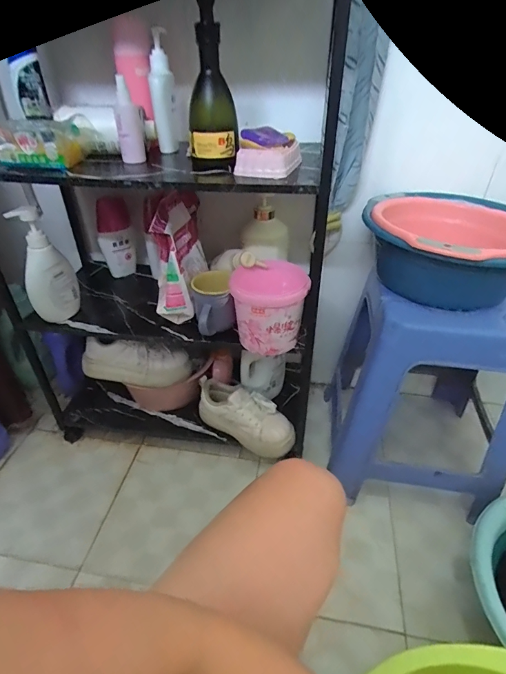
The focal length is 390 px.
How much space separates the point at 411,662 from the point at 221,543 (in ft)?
1.039

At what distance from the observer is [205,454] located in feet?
3.065

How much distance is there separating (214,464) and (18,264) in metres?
0.657

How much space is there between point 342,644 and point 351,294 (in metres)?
0.714

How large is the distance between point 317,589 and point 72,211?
94.8 cm

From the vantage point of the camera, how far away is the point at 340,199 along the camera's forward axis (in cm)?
80.1

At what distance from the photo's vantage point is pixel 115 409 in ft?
3.275

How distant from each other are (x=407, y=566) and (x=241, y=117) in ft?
2.853

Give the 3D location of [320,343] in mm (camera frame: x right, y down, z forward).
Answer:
(192, 19, 1093)

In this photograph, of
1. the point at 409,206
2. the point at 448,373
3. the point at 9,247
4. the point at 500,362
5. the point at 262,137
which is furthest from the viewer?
the point at 448,373

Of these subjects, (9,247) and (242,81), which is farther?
(9,247)

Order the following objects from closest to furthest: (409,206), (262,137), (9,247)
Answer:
(262,137)
(409,206)
(9,247)

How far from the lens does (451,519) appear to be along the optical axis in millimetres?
781

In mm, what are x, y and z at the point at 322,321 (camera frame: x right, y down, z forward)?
(187, -42, 1045)

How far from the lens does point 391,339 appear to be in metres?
0.641

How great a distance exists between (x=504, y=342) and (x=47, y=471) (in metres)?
0.961

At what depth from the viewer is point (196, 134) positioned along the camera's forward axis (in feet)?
2.005

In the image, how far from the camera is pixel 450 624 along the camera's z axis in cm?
67.6

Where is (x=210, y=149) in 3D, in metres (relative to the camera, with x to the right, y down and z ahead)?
(-0.068, -0.302, 0.623)

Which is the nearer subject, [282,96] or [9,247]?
[282,96]

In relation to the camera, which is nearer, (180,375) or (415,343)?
(415,343)

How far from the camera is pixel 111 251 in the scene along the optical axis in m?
0.882

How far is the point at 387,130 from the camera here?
2.448ft
